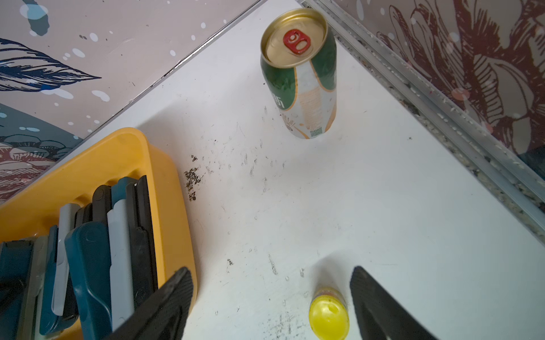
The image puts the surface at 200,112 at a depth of 31.8 centimetres.
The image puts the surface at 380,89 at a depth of 23.8 centimetres.
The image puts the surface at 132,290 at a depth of 20.0 centimetres.
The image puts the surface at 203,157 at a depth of 29.1 centimetres.
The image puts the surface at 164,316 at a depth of 7.3 centimetres.
